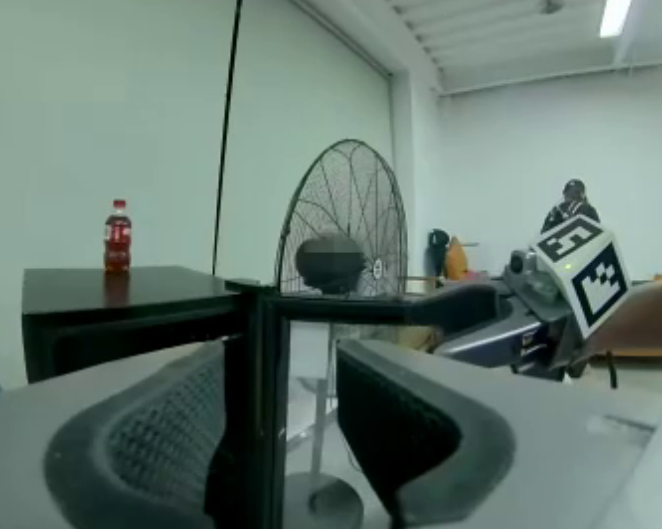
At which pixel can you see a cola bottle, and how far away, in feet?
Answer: (120, 239), 2ft
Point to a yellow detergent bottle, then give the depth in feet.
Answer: not in the image
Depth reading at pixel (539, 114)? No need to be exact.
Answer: approximately 9ft
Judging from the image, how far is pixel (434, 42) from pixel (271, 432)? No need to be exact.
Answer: approximately 11ft
